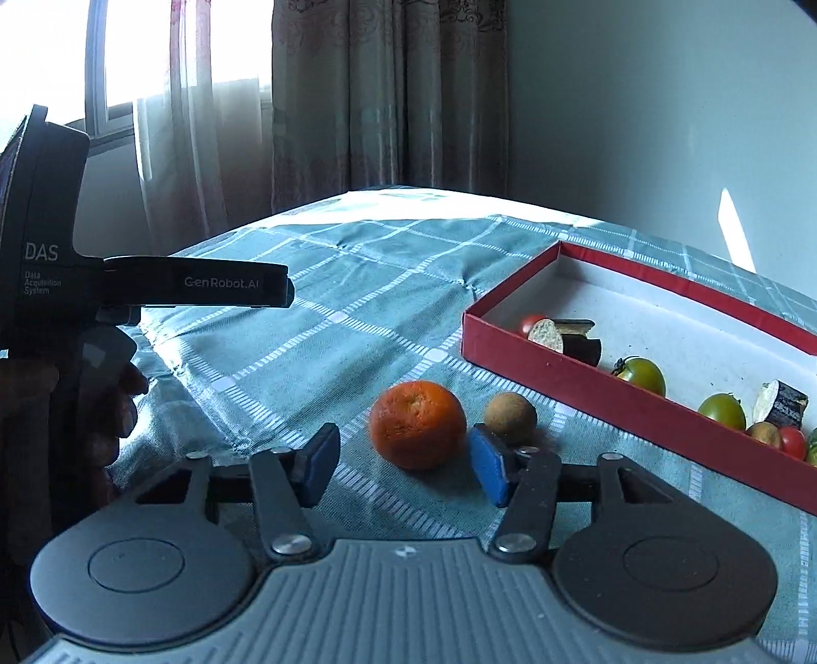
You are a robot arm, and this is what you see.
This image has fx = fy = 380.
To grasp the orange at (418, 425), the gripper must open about 2 inches.
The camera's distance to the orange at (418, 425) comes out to 6 inches.
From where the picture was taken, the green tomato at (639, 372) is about 7 inches away.
